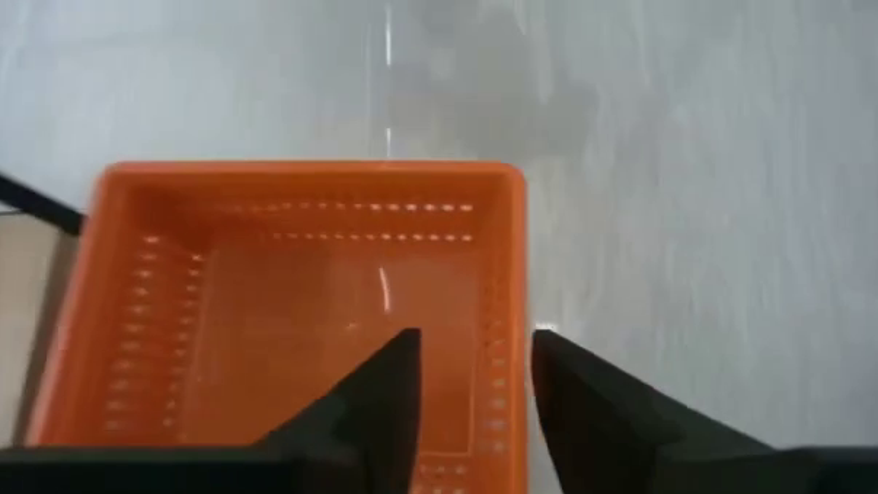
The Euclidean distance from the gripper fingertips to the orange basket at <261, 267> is 12.8 cm.
